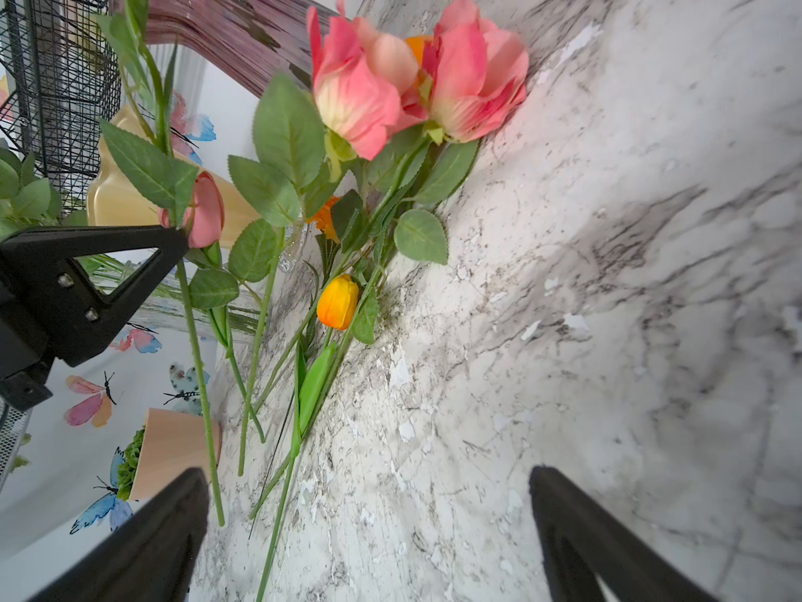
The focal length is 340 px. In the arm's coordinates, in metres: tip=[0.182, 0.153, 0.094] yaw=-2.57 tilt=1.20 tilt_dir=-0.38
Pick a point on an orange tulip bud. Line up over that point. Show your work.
Orange tulip bud: pixel (339, 297)
Where the gripper would land: (547, 479)
Offset right in the image ≈ -0.141 m
Offset up in the image ≈ 0.121 m
Image right, in the arm's axes = (cos(yaw), sin(yaw)) = (cos(-2.57), sin(-2.57)) = (-0.841, -0.541)
Image up, in the arm's axes = (-sin(yaw), cos(yaw)) = (0.541, -0.841)
Move = offset right * image right + offset up * image up = -0.141 * (-0.841, -0.541) + 0.121 * (0.541, -0.841) = (0.184, -0.025) m
Target = tip + move = (0.182, 0.153) + (0.184, -0.025) = (0.366, 0.128) m
Distance to move = sqrt(0.184^2 + (-0.025)^2) = 0.186 m
Lined up to begin with (within 0.02 m)? 0.186 >= 0.02, so no
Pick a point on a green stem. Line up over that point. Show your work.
Green stem: pixel (275, 532)
Where the gripper would land: (547, 479)
Offset right in the image ≈ -0.297 m
Offset up in the image ≈ -0.063 m
Image right, in the arm's axes = (cos(yaw), sin(yaw)) = (cos(-2.57), sin(-2.57)) = (-0.841, -0.541)
Image up, in the arm's axes = (-sin(yaw), cos(yaw)) = (0.541, -0.841)
Move = offset right * image right + offset up * image up = -0.297 * (-0.841, -0.541) + (-0.063) * (0.541, -0.841) = (0.216, 0.214) m
Target = tip + move = (0.182, 0.153) + (0.216, 0.214) = (0.398, 0.367) m
Distance to move = sqrt(0.216^2 + 0.214^2) = 0.304 m
Lined up to begin with (within 0.02 m)? 0.304 >= 0.02, so no
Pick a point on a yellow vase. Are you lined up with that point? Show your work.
Yellow vase: pixel (119, 205)
Where the gripper would land: (547, 479)
Offset right in the image ≈ -0.282 m
Offset up in the image ≈ 0.221 m
Image right, in the arm's axes = (cos(yaw), sin(yaw)) = (cos(-2.57), sin(-2.57)) = (-0.841, -0.541)
Image up, in the arm's axes = (-sin(yaw), cos(yaw)) = (0.541, -0.841)
Move = offset right * image right + offset up * image up = -0.282 * (-0.841, -0.541) + 0.221 * (0.541, -0.841) = (0.357, -0.033) m
Target = tip + move = (0.182, 0.153) + (0.357, -0.033) = (0.539, 0.120) m
Distance to move = sqrt(0.357^2 + (-0.033)^2) = 0.359 m
Lined up (within 0.02 m)? 0.359 >= 0.02, so no
